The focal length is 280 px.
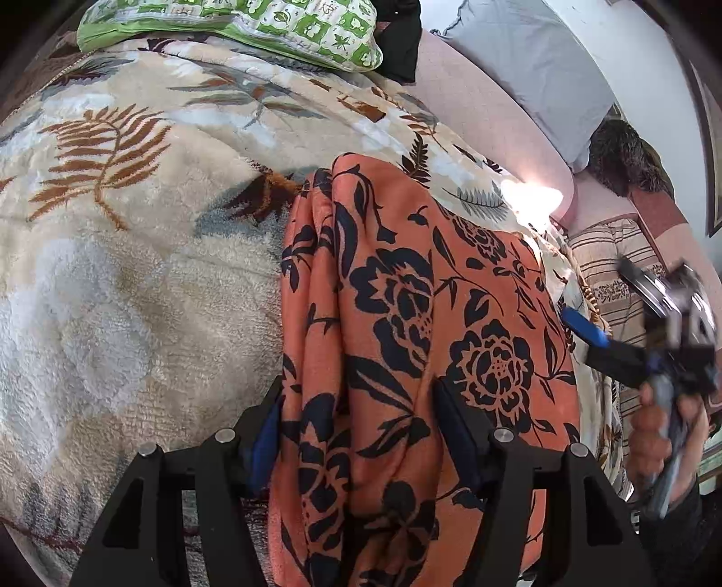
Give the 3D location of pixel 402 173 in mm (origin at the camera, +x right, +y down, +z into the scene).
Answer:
(27, -86, 158)

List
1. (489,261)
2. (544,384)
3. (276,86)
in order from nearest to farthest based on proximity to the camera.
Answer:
1. (544,384)
2. (489,261)
3. (276,86)

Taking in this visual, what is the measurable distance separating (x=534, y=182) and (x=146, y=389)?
80.3 cm

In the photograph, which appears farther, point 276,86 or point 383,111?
point 383,111

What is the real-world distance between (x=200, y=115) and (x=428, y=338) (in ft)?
0.78

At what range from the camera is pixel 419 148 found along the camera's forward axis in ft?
1.11

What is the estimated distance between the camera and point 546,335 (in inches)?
6.92

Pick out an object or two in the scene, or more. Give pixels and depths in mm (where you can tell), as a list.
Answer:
- leaf-patterned blanket (135, 270): 89 mm
- black cloth (401, 40)
- grey pillow (533, 67)
- green-and-white pillow (235, 27)
- striped cushion (613, 280)

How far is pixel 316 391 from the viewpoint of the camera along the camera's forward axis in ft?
0.30

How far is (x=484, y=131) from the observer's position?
47.4 cm

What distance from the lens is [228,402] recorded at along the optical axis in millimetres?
98

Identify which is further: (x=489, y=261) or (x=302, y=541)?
(x=489, y=261)

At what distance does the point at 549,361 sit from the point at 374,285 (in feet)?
0.50

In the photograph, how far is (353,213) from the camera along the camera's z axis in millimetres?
119

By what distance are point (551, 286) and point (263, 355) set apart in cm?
49.8

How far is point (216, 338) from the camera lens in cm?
10.6

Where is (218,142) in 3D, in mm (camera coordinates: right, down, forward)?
(-93, -109, 140)

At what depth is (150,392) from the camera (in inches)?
3.15
